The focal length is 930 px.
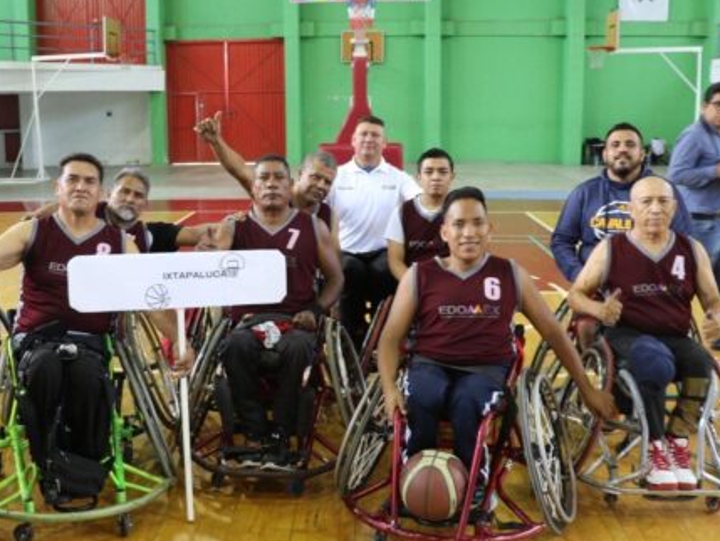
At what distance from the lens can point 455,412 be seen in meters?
3.13

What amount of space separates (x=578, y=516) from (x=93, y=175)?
85.5 inches

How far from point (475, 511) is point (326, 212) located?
1.74m

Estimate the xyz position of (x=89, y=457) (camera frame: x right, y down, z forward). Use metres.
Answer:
(-0.97, 0.68, 3.30)

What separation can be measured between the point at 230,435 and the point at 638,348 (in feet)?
5.17

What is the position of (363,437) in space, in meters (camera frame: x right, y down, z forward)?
(0.01, 0.59, 3.28)

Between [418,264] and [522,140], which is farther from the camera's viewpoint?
[522,140]

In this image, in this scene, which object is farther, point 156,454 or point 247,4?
point 247,4

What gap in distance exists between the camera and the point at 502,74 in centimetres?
1868

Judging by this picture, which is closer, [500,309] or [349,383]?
[500,309]

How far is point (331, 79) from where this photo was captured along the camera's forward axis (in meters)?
18.7

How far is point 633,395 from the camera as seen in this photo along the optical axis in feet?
11.3

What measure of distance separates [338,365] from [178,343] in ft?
2.28

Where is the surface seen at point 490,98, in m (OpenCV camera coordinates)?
(2.59, -3.43, 18.85)

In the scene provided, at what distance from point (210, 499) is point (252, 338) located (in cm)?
63

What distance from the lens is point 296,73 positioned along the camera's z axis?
18.4 m

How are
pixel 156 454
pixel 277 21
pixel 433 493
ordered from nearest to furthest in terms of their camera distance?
1. pixel 433 493
2. pixel 156 454
3. pixel 277 21

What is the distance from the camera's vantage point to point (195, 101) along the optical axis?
19.0 m

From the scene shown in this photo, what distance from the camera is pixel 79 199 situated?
11.0ft

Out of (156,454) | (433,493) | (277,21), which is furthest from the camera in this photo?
(277,21)

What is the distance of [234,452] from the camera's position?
142 inches

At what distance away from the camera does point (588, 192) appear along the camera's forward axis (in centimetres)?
427

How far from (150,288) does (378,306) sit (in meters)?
1.70
